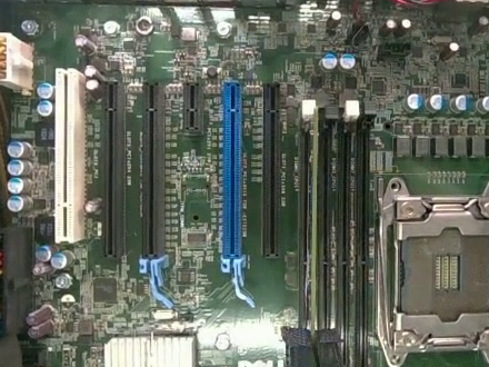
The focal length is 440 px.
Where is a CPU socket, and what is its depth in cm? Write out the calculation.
Pixel: (448, 274)
Edges: (448, 196), (451, 349)
Size in pixels = √((451 - 448)² + (349 - 196)²) = 153 px
True size ≈ 8.4 cm
Depth = focal length · true size / size in pixels = 440 · 8.4 / 153 = 24.2 cm
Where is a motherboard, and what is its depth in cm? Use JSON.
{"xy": [376, 174], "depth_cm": 23.9}
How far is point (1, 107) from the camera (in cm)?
22.0
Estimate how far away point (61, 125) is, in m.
0.216
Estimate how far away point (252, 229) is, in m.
0.235
